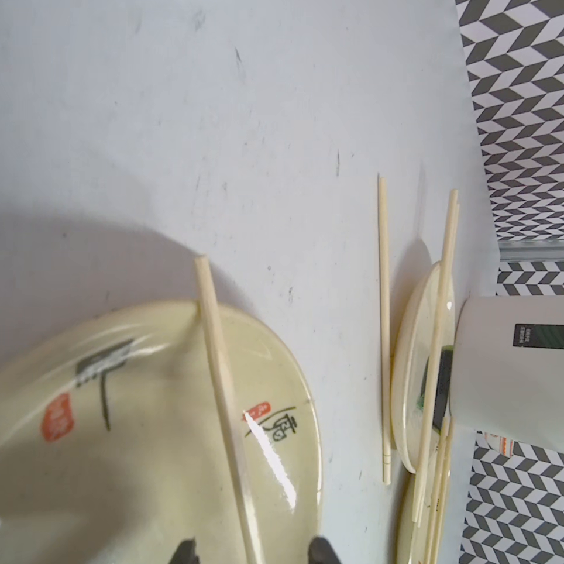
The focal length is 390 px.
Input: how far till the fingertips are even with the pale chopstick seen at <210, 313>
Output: 3.5 centimetres
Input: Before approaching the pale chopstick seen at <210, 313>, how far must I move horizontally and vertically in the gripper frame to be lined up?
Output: left by 0.7 centimetres, up by 4.3 centimetres
